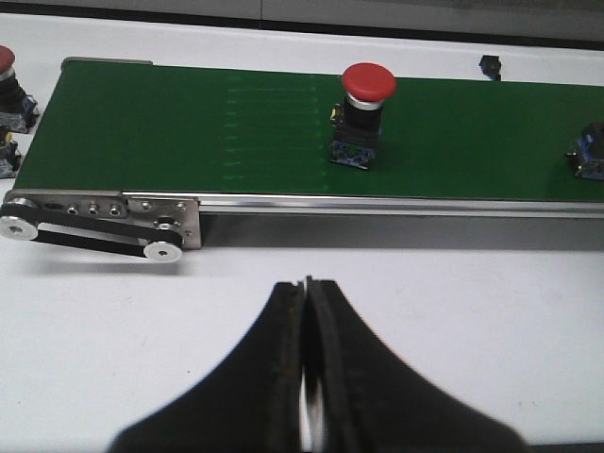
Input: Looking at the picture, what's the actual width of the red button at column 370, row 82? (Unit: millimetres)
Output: 38 mm, roughly.
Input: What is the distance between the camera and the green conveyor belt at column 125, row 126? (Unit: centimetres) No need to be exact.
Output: Its depth is about 37 cm.
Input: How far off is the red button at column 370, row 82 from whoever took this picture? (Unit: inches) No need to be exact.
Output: Roughly 13 in from the viewpoint.
